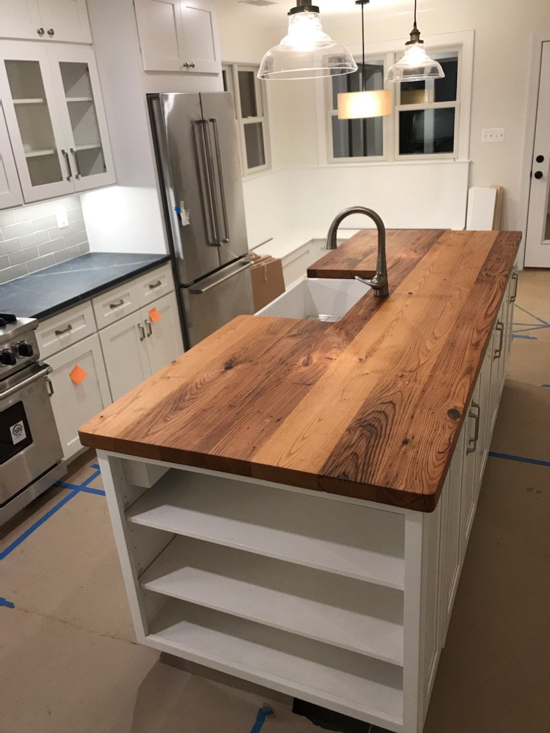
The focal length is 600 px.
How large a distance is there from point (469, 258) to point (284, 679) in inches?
83.4

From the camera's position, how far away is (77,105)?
11.0 feet

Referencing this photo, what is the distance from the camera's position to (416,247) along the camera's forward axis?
325cm

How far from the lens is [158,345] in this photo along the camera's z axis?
146 inches

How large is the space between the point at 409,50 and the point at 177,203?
1545 millimetres

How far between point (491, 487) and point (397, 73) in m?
2.15

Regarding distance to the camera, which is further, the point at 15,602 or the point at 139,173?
the point at 139,173

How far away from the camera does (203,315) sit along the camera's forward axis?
13.1 feet

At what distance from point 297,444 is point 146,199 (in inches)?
106

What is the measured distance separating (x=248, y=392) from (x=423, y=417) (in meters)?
0.49

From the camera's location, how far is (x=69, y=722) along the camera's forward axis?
185cm

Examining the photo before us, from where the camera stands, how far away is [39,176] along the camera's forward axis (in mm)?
3141

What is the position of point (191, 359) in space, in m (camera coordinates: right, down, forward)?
(-0.27, -0.02, 1.97)

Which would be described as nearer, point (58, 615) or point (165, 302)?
point (58, 615)

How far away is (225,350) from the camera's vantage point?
6.62 feet

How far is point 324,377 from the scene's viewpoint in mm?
1750

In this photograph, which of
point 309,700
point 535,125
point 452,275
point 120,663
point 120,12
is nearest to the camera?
point 309,700

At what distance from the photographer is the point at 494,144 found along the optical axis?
5621 millimetres

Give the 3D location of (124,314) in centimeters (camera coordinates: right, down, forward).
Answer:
(-86, -29, 338)

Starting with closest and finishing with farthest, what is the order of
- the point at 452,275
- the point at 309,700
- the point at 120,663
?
the point at 309,700 → the point at 120,663 → the point at 452,275

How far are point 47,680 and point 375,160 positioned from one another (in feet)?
18.3

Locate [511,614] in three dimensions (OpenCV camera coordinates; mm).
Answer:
(836, 874, 2105)

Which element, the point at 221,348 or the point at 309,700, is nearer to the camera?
the point at 309,700
